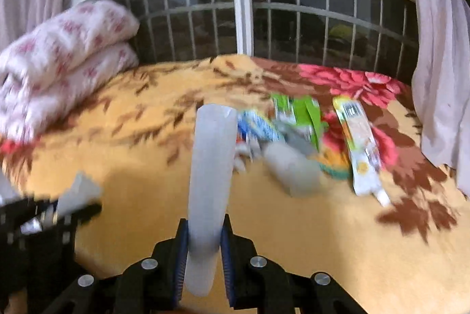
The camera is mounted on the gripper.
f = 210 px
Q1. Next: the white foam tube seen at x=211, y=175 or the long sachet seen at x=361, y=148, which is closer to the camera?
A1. It's the white foam tube.

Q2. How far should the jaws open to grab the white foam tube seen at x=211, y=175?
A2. I'd put it at 2.0cm.

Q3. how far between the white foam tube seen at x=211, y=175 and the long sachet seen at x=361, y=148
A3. Around 25.1cm, point to point.

